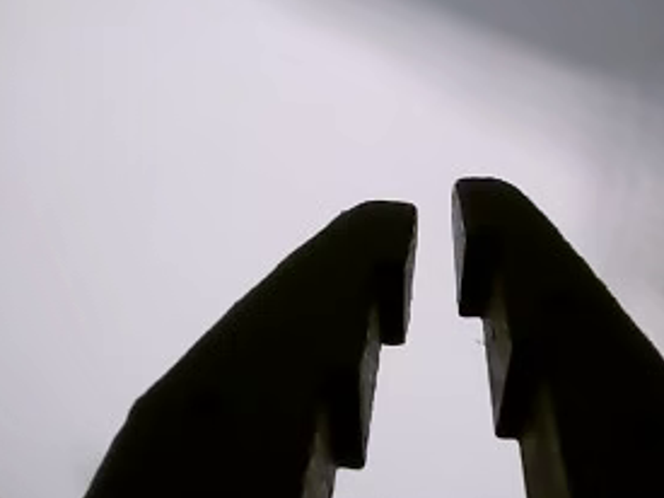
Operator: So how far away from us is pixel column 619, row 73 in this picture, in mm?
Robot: Approximately 163 mm.
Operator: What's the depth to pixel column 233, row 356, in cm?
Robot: Pixel column 233, row 356 sits about 8.8 cm away.
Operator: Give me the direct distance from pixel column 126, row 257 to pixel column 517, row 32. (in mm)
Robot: It's about 122 mm.
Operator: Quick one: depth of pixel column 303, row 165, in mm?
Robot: Maybe 210 mm.
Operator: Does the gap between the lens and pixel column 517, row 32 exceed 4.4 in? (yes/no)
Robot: yes
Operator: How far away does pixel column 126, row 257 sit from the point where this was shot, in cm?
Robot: Its depth is about 26.8 cm.
